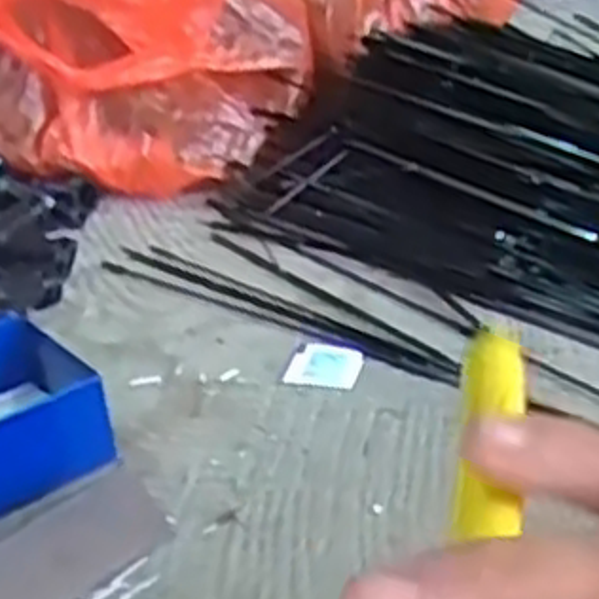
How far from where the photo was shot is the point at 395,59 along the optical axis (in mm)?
808

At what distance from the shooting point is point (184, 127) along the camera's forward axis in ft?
2.64

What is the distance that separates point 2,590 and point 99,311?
0.25 m

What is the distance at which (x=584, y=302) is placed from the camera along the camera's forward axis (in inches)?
23.97

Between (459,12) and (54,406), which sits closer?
(54,406)

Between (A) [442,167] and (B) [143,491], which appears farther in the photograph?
(A) [442,167]

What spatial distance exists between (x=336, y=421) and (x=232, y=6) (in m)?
0.39

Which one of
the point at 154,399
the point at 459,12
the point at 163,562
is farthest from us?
the point at 459,12

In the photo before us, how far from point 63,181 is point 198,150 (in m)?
0.09

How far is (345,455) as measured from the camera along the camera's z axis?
53.4 centimetres

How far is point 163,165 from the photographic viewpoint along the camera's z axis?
2.604ft

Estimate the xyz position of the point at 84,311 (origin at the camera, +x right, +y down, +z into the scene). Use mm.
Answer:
(-123, 8, 686)

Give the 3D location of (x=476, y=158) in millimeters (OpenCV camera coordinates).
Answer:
(109, -87, 717)

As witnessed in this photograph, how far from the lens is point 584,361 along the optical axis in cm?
58.1

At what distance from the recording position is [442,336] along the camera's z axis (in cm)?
60.9

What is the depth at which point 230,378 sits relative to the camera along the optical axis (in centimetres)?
60.0

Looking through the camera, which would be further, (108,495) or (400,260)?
(400,260)

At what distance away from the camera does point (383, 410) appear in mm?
560

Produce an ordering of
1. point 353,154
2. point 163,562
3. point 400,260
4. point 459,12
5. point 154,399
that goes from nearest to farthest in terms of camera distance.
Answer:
point 163,562 < point 154,399 < point 400,260 < point 353,154 < point 459,12

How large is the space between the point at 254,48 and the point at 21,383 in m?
0.36

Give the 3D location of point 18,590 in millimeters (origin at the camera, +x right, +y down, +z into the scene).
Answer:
(-109, 113, 459)

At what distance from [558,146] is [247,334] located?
0.23m

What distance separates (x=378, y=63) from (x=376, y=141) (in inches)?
2.88
